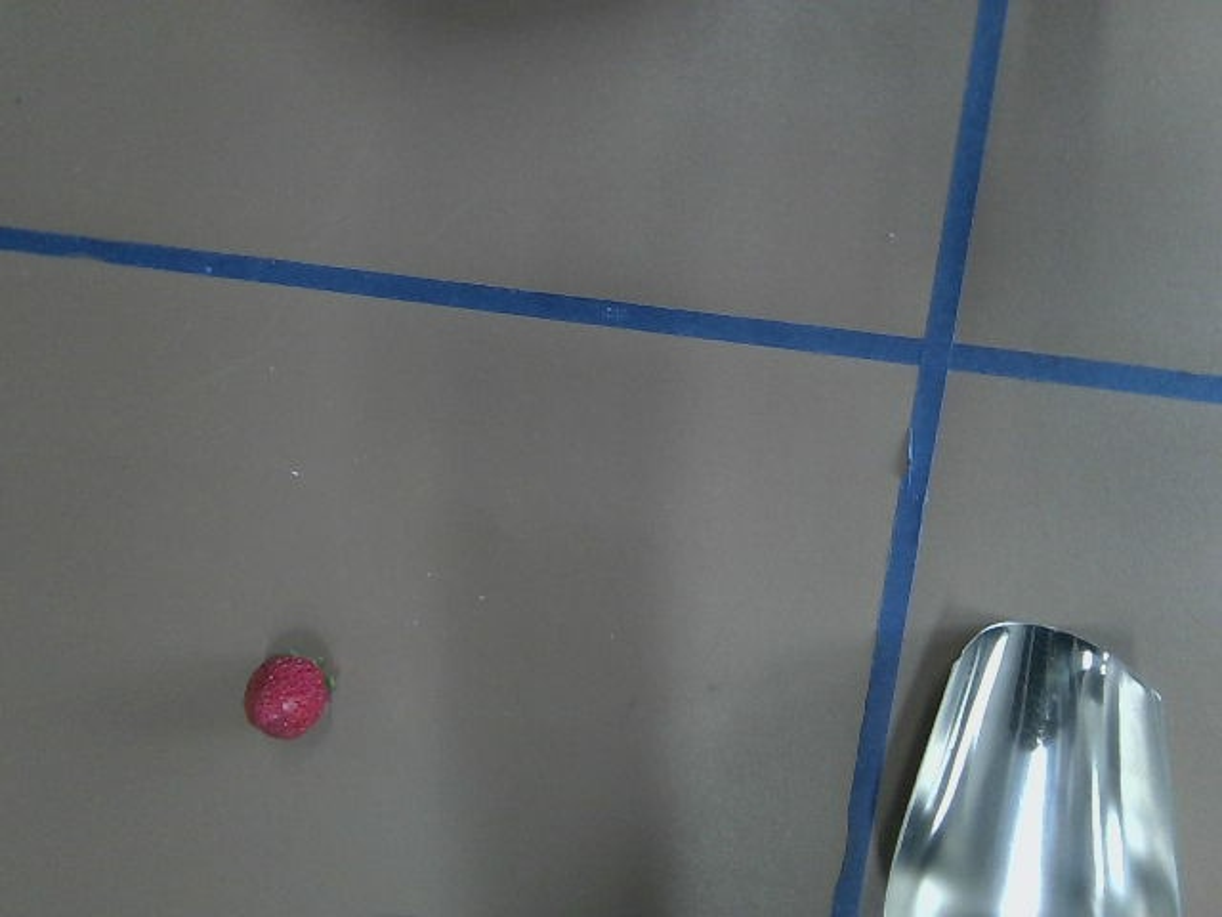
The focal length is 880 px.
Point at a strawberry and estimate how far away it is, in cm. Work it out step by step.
Pixel: (291, 686)
Endpoints: (258, 667), (314, 723)
Size in pixels = √((314 − 258)² + (723 − 667)²) = 79 px
Physical size ≈ 3.1 cm
Distance from the camera = focal length × physical size ÷ size in pixels = 880 × 3.1 ÷ 79 = 34.5 cm
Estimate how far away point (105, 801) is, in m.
0.37
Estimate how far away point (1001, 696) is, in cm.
32.0
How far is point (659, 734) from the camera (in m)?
0.35
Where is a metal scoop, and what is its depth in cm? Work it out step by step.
Pixel: (1037, 816)
Endpoints: (921, 769), (1167, 769)
Size in pixels = 1167 − 921 = 246 px
Physical size ≈ 8.5 cm
Distance from the camera = focal length × physical size ÷ size in pixels = 880 × 8.5 ÷ 246 = 30.4 cm
